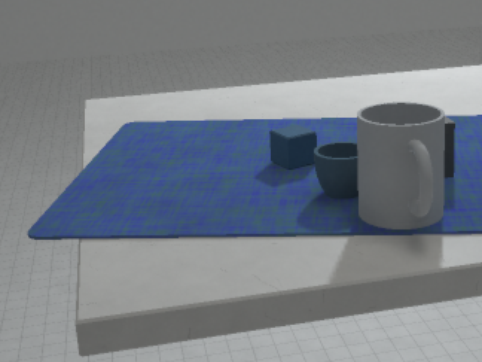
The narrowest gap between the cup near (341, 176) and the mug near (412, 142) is 0.3 inches.
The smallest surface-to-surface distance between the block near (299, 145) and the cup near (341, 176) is 2.2 inches.
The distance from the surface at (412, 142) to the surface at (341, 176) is 4.0 inches.
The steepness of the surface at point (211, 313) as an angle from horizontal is 90°.
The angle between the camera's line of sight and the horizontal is 20°.
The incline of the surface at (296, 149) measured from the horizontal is 90°.
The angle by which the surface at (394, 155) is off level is 90°.
